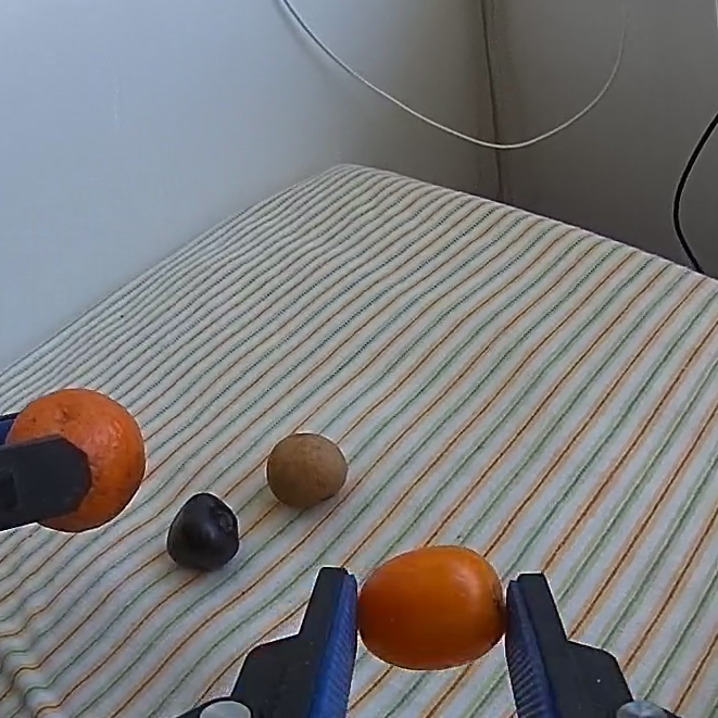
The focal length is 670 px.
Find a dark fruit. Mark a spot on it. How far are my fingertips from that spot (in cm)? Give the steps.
Where the fingertips would meet: pixel (428, 608), depth ≈ 12.9 cm
Dark fruit: pixel (203, 532), depth ≈ 20.4 cm
Ahead = object depth − fingertip depth = 20.4 − 12.9 = 7.5 cm
Right of the fingertips ≈ -7.1 cm
Down from the fingertips ≈ -0.2 cm
Straight-line distance = √(ahead² + right² + down²) = √(7.5² + (-7.1)² + (-0.2)²) = 10.3 cm
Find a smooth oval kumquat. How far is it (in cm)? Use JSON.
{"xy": [433, 608], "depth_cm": 10.3}
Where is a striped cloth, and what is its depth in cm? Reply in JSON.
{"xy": [638, 411], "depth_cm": 23.3}
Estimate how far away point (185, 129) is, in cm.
34.6
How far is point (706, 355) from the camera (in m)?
0.247
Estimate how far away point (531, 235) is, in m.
0.323
